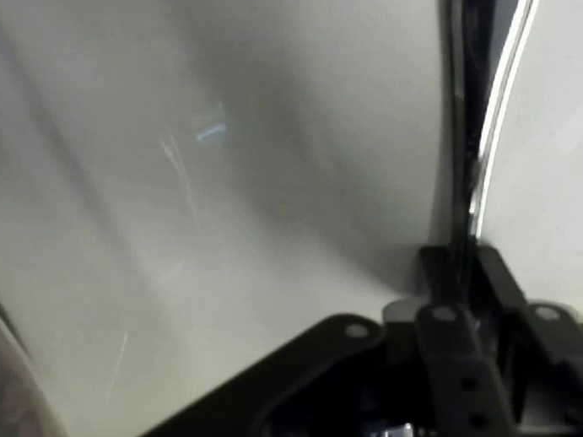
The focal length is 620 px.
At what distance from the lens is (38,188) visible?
16.8 centimetres

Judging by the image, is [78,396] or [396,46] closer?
[396,46]

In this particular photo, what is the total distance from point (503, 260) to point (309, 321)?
0.062 meters

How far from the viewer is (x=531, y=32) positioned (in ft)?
0.439

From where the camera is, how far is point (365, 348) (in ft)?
0.372

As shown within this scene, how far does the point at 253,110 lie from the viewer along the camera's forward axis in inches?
5.92

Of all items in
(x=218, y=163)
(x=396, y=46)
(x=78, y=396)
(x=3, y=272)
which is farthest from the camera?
(x=78, y=396)

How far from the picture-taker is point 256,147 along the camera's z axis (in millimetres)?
156

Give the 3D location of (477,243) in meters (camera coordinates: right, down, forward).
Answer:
(0.050, 0.007, 0.163)

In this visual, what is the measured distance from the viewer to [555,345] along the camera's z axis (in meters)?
0.110

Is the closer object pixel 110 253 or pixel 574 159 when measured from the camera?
pixel 574 159

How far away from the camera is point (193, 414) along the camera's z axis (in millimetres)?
97

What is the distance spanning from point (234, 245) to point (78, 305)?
0.053 metres

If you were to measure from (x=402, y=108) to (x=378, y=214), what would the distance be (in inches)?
1.19

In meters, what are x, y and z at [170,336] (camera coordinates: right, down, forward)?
(-0.036, 0.036, 0.192)

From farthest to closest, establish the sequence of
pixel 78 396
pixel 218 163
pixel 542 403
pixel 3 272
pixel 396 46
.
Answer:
1. pixel 78 396
2. pixel 3 272
3. pixel 218 163
4. pixel 396 46
5. pixel 542 403

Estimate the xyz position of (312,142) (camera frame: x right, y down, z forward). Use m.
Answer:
(0.005, -0.019, 0.153)

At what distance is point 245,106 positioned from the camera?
0.150 metres

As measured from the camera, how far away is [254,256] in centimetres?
17.4

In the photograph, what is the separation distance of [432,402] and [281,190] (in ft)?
0.268

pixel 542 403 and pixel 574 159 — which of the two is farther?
pixel 574 159

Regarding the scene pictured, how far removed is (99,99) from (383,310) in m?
0.090

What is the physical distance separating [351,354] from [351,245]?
2.37 inches
